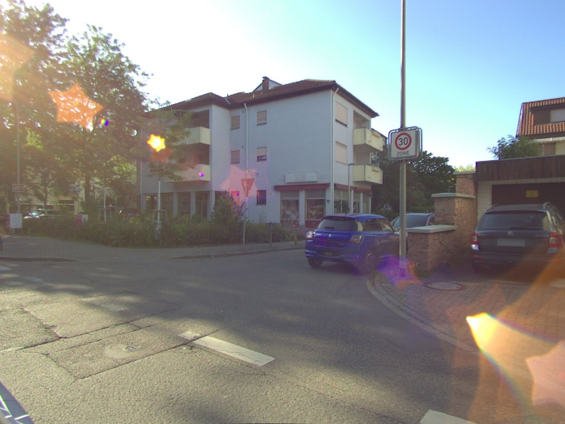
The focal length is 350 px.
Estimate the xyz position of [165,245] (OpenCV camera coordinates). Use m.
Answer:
(-4.62, 1.27, 13.80)

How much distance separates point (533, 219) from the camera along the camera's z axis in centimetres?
689

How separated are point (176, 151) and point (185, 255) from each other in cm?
749

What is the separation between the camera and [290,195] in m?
25.9

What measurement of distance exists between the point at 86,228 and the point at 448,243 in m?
15.7

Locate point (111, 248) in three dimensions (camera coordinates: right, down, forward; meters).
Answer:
(-6.11, 1.29, 12.45)

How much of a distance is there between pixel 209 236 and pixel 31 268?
693 centimetres

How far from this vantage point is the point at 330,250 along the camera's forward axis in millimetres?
8877

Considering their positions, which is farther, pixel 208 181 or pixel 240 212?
pixel 208 181

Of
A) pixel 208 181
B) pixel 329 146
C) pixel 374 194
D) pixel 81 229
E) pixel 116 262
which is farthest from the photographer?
pixel 374 194

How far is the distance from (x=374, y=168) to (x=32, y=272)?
2477 centimetres

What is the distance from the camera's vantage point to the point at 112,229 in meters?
14.5

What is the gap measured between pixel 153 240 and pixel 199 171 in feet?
42.6

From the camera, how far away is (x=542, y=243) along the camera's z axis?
6.73 m

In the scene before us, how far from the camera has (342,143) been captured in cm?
2597

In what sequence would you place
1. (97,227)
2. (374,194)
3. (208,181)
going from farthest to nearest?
(374,194), (208,181), (97,227)

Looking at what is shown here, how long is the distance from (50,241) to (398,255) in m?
14.2

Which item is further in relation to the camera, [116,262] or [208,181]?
[208,181]

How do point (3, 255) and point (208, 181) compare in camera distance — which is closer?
point (3, 255)

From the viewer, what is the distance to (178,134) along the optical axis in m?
15.7

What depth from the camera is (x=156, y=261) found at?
398 inches

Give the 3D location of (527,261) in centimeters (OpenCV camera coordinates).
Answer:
(473, 94, 696)

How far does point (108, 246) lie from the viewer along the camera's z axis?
43.3 ft
